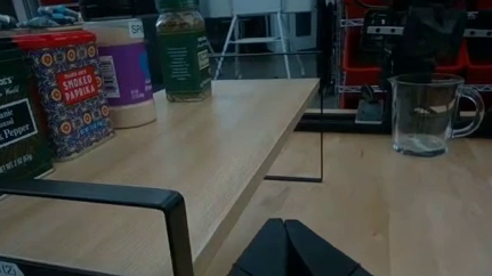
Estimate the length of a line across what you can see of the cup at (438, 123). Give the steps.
True size: about 13.0 cm
Endpoints: (436, 75), (440, 155)
Size in the image = sqrt((440 - 436)^2 + (155 - 75)^2) = 80 px
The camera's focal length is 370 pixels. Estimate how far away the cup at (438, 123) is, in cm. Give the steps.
Distance = focal length * true size / size in the image = 370 * 13.0 / 80 = 60.1 cm
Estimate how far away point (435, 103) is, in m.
0.555
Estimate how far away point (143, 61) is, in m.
0.317
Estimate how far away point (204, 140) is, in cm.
28.4
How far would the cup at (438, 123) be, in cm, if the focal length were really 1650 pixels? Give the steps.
Distance = focal length * true size / size in the image = 1650 * 13.0 / 80 = 268.1 cm
